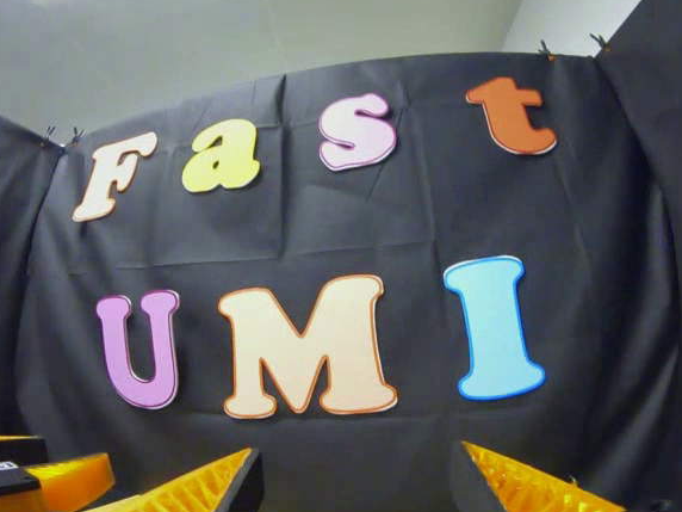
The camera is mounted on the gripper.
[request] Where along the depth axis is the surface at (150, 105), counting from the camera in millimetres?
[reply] 2327 mm.
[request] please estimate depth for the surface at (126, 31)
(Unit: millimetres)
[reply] 1615 mm.
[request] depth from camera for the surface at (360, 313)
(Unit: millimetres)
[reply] 737 mm.
